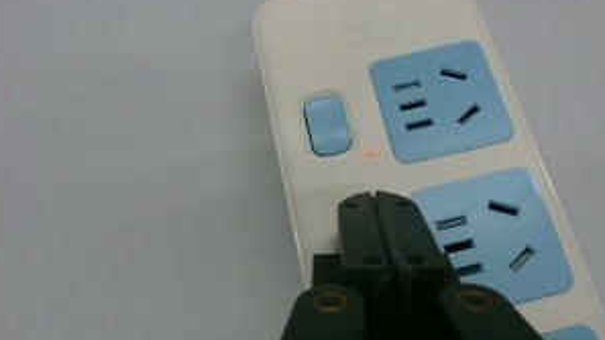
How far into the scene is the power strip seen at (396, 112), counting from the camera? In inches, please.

~4.9 inches.

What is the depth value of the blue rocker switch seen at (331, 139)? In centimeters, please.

~12.4 centimeters.

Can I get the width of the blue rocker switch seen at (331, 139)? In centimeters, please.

~1.1 centimeters.

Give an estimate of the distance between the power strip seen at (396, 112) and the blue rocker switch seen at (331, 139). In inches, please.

~0.8 inches.

